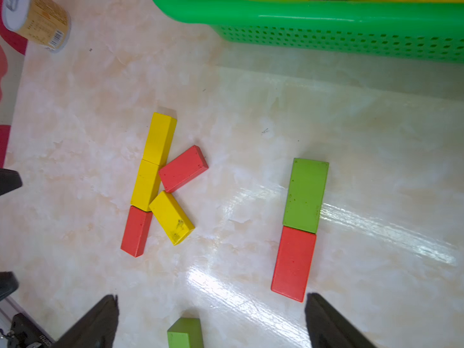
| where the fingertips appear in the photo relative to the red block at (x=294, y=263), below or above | below |
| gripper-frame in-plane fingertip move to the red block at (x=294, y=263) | right by 0.078 m, down by 0.061 m |
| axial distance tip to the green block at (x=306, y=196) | 0.110 m |
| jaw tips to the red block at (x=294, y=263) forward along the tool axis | 0.086 m |
